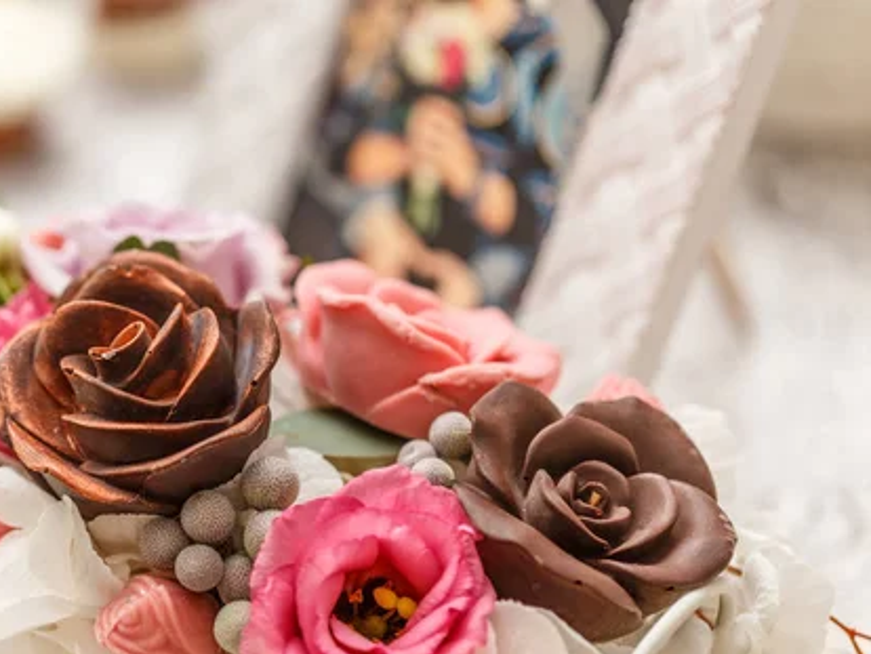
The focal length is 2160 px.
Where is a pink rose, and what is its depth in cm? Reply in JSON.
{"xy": [404, 350], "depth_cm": 43.6}
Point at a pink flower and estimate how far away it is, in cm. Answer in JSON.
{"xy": [186, 232], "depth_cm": 47.2}
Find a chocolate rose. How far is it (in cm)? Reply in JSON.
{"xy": [137, 385], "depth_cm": 40.2}
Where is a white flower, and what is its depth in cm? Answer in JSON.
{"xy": [59, 623], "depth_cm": 42.1}
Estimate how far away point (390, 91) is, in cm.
62.3
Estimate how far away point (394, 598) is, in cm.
39.1
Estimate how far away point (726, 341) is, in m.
0.653
